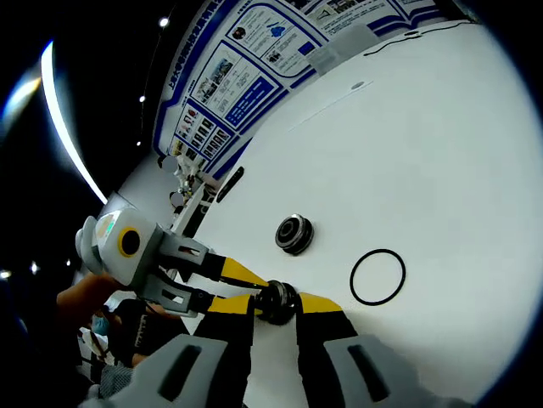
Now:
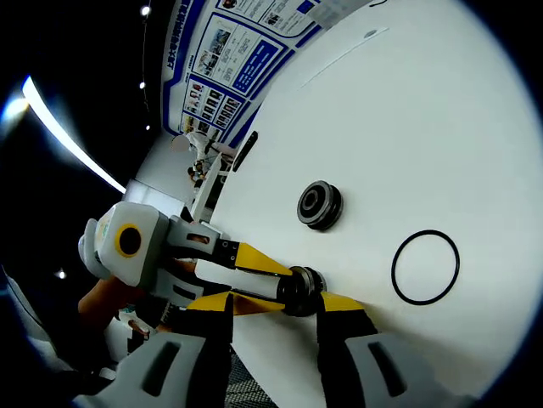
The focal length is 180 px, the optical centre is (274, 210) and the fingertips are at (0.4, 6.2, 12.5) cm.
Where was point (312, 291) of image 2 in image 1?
[284, 301]
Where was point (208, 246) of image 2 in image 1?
[197, 258]
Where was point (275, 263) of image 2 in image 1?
[255, 276]
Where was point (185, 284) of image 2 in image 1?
[174, 289]
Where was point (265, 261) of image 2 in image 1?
[247, 274]
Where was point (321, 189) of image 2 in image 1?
[296, 221]
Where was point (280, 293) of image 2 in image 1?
[258, 301]
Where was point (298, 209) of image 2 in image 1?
[276, 236]
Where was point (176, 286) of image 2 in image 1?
[166, 291]
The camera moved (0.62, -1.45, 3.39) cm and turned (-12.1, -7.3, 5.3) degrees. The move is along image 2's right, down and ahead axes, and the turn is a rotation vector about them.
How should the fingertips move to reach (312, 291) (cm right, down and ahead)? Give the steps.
Same point in image 1: (284, 301)
Lens distortion: small
With the camera's turn undone = (284, 301) rotated by (12.1, 7.3, -5.3) degrees = (312, 256)
Parallax in y = 256 - 291 = -35 px
Pixels from centre = 256 - 210 = 46 px
Depth = (focal length * move down - pixels from centre * move ahead) / parallax = (180 * (-1.45) - 46 * 3.39) / (-35) = (-261 - 155.94) / (-35) = -416.94 / (-35) = 11.9 cm
Right of the camera ≈ 2.7 cm
Down from the camera ≈ 5.8 cm
From the fingertips = (right, down, depth) - fingertips = (2.7, 5.8, 11.9) - (0.4, 6.2, 12.5) = (2.3, -0.4, -0.6) cm
Between the fingers? maybe
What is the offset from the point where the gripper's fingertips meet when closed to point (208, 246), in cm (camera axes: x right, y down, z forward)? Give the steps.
Same point in image 1: (197, 258)
Lens distortion: too large to triangulate
Depth by eye ≈ 14.6 cm
Right of the camera ≈ -5.8 cm
Down from the camera ≈ 3.1 cm
From the fingertips = (right, down, depth) - fingertips = (-5.8, 3.1, 14.6) - (0.4, 6.2, 12.5) = (-6.2, -3.1, 2.1) cm
Between the fingers? no
